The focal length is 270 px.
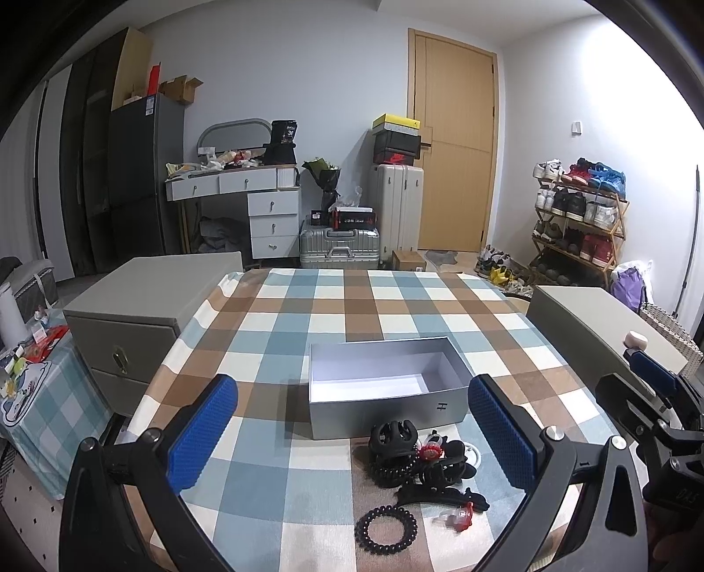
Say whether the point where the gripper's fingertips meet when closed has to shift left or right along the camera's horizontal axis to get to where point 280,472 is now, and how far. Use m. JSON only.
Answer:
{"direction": "left", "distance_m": 0.073}

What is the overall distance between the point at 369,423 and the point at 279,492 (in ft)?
0.39

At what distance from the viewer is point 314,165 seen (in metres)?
1.74

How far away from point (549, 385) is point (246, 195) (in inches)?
86.06

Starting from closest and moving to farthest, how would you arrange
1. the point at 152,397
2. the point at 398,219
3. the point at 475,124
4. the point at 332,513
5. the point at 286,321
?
the point at 332,513 → the point at 152,397 → the point at 286,321 → the point at 398,219 → the point at 475,124

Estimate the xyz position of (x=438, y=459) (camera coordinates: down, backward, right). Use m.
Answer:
(0.147, -0.212, 0.080)

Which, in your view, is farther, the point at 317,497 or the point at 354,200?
the point at 354,200

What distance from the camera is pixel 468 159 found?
2049 mm

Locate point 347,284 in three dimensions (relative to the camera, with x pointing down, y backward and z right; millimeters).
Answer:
(-39, -637, -13)

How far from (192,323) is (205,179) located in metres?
1.50

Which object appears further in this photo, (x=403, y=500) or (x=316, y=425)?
(x=316, y=425)

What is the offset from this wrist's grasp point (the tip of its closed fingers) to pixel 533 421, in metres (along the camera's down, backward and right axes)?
(0.005, 0.063, 0.059)

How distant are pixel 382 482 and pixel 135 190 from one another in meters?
2.17

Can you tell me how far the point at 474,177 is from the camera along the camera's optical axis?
212.9cm

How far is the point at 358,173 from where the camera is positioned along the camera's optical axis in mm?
2027

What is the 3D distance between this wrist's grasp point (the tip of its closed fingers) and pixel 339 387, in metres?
0.22

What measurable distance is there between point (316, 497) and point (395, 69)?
2.55 meters

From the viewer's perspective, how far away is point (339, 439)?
10.64 inches

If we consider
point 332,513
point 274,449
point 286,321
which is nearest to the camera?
point 332,513

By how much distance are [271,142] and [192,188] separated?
615 mm

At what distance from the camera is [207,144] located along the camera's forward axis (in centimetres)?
166.2

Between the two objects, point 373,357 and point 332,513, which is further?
point 373,357

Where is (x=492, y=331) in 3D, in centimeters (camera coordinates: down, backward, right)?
(5.9, -47.0, 26.8)

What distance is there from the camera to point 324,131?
5.987 feet

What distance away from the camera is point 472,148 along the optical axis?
6.546 ft

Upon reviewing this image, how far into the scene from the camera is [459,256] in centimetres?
233.0

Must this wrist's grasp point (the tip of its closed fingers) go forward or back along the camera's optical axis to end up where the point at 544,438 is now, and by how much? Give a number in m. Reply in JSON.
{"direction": "back", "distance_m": 0.071}
